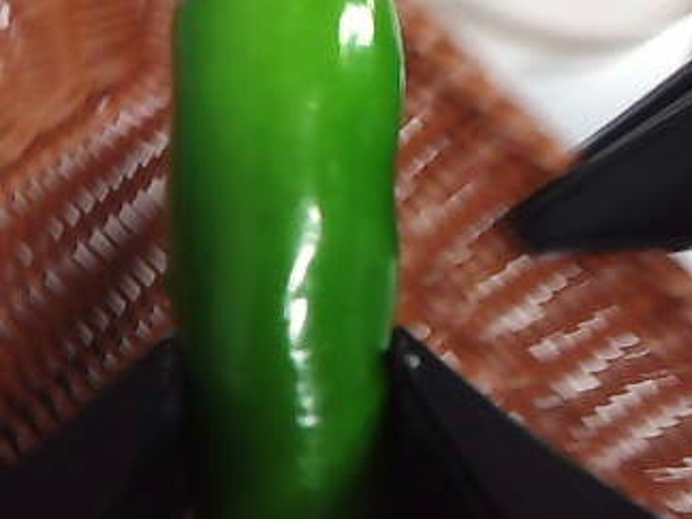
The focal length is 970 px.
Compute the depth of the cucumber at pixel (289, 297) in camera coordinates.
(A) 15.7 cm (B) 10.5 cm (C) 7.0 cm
(B)
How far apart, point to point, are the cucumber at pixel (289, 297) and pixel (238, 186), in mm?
13 mm
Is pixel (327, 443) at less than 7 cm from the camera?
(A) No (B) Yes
(A)
